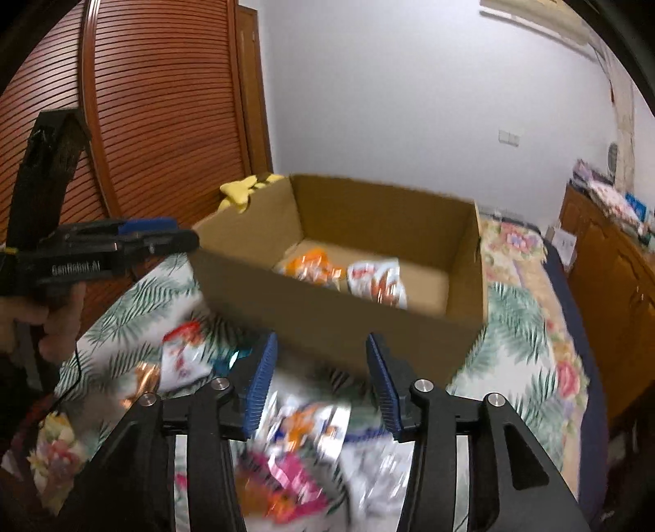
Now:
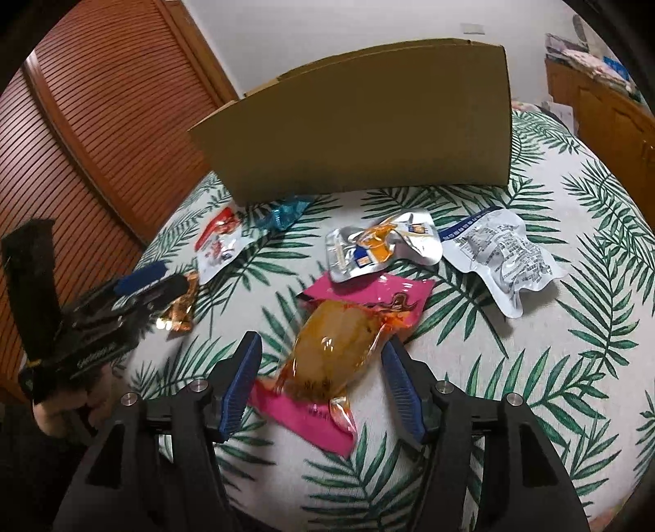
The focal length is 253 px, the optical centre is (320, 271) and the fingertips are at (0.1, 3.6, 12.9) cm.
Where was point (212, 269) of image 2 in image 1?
[172, 379]
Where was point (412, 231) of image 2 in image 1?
[325, 432]
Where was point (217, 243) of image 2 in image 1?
[181, 352]
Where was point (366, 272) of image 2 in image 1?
[278, 452]
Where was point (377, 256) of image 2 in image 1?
[290, 442]
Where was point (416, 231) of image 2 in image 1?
[328, 433]
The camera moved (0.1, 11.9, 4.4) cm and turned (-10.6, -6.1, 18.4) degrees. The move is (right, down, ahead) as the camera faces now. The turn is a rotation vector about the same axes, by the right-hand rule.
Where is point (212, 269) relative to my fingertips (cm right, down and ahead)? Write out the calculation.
Same point in image 1: (172, 379)
Lens distortion: too large to triangulate
Estimated depth ~ 22.4 cm
Right of the camera ~ -10.2 cm
Down from the camera ~ -0.1 cm
From the fingertips = (right, down, depth) - fingertips = (-10.2, -0.1, 22.4) - (0.1, 3.6, 12.9) = (-10.3, -3.7, 9.5) cm
Would the fingertips close on that exact spot? no
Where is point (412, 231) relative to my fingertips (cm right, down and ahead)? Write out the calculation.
Same point in image 1: (325, 432)
Lens distortion: too large to triangulate
Estimated depth ~ 15.9 cm
Right of the camera ~ 6.1 cm
Down from the camera ~ -2.7 cm
From the fingertips = (right, down, depth) - fingertips = (6.1, -2.7, 15.9) - (0.1, 3.6, 12.9) = (6.0, -6.3, 3.0) cm
Would the fingertips close on that exact spot? no
